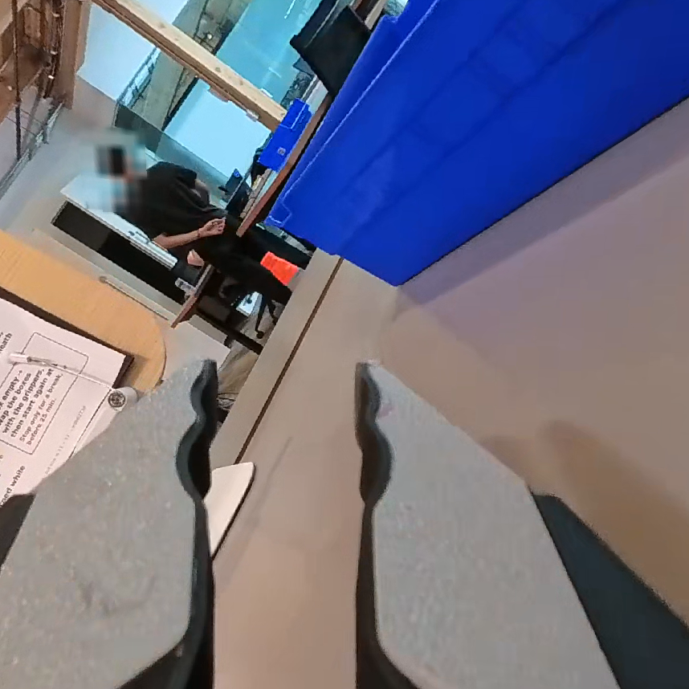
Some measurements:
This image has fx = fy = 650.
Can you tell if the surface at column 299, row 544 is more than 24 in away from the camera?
no

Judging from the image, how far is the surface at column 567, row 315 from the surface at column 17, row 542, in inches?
~8.9 in

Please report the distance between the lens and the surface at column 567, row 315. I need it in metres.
~0.262 m

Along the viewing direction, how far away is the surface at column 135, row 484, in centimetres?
~9.1 cm

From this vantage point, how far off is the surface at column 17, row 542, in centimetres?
~7.9 cm

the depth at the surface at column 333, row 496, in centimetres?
~34.9 cm

